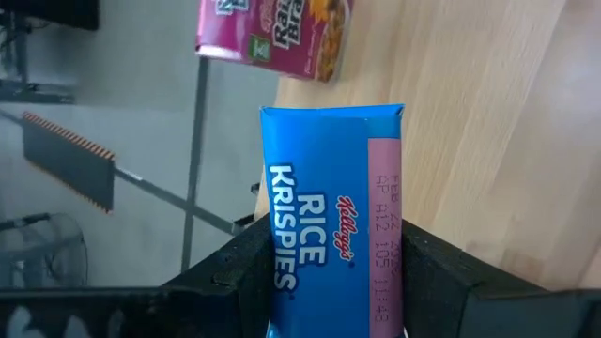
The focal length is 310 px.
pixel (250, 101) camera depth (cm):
152.2
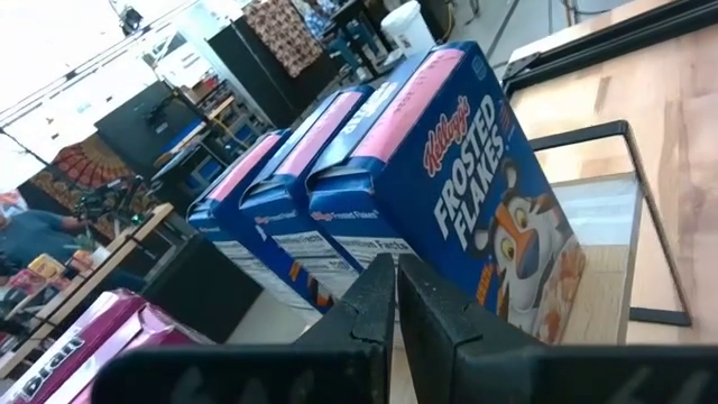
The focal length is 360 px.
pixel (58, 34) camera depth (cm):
396.6
